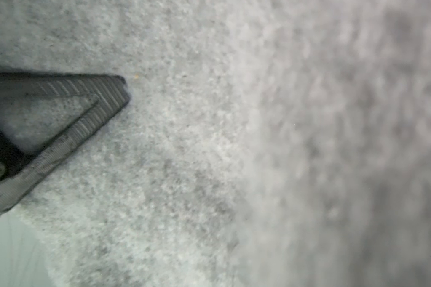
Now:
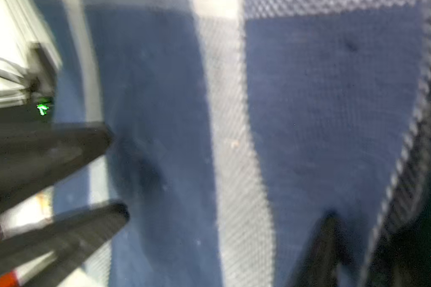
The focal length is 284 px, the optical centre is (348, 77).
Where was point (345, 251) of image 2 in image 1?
moved
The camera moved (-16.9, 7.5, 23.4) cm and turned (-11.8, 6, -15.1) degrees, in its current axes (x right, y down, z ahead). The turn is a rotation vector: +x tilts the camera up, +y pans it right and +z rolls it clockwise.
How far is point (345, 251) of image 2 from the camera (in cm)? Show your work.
Match in image 1: it moved, so can't triangulate
Depth ≈ 7.8 cm
